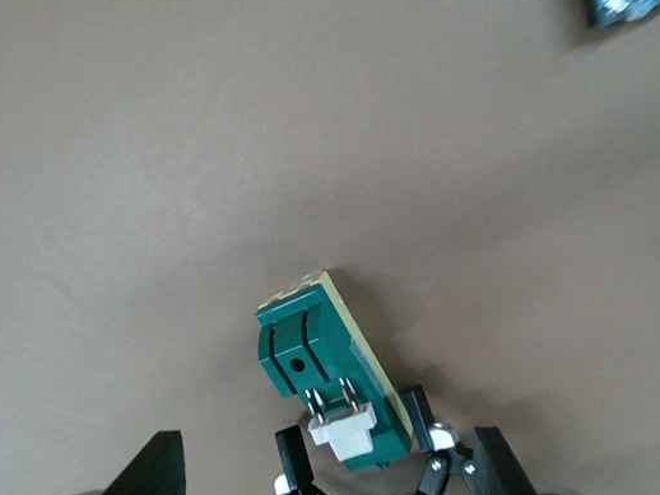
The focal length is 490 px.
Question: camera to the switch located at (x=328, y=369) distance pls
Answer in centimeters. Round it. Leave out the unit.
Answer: 26

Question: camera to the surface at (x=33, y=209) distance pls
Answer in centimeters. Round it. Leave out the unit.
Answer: 33

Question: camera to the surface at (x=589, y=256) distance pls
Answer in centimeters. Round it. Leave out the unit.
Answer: 25

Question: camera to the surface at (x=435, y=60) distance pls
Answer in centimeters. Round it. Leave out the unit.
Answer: 24

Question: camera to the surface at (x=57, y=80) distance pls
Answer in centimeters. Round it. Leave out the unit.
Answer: 29

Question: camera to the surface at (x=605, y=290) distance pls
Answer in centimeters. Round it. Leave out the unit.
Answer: 26

